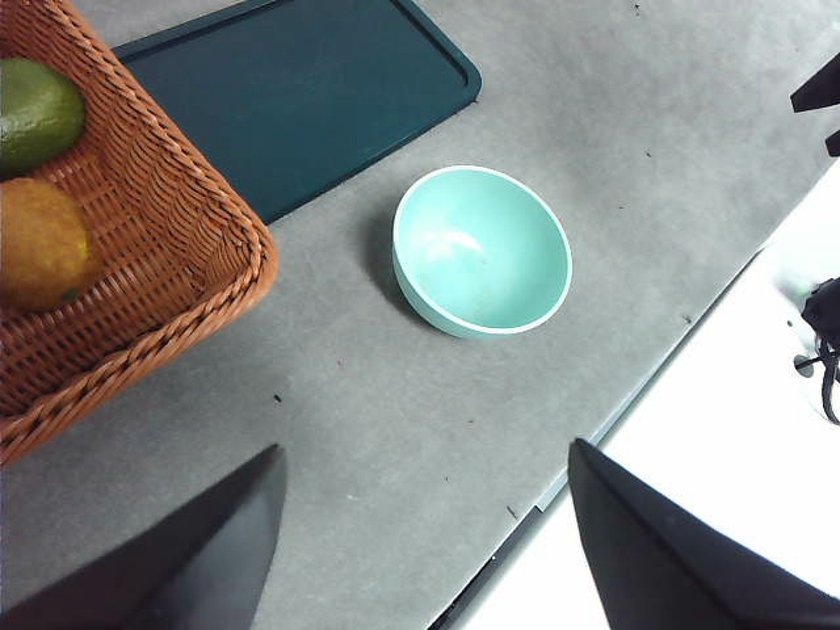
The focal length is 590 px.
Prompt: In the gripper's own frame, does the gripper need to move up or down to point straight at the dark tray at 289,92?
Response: To aim directly at the dark tray at 289,92, the end effector must shift, in its own frame, up.

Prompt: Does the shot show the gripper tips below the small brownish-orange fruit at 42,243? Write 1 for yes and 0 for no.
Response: 1.

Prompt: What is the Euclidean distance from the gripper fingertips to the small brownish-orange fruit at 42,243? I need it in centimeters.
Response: About 26.5 cm from the small brownish-orange fruit at 42,243.

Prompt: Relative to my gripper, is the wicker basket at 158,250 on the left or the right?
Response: From what I can see, left.

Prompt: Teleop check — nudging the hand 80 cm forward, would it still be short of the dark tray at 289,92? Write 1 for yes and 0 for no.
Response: 0

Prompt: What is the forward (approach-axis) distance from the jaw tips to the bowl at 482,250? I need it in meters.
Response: 0.320 m forward.

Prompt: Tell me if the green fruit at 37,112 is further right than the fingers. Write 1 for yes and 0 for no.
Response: 0

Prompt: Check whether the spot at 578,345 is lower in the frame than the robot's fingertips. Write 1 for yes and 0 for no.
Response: 0.

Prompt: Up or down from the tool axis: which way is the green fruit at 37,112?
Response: For pointing at the green fruit at 37,112, the required vertical shift in the gripper frame is up.

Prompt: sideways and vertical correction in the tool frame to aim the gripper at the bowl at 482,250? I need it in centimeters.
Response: To line the gripper up with the bowl at 482,250 in its own frame, it should move 3.7 cm to the right and 3.6 cm down.

